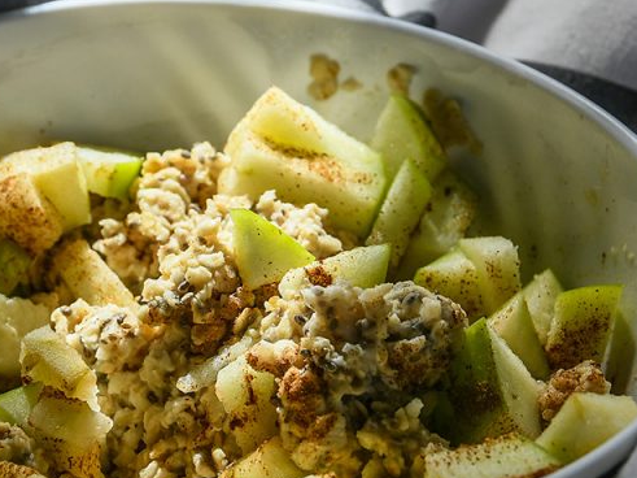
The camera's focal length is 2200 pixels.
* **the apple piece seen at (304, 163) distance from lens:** 382mm.
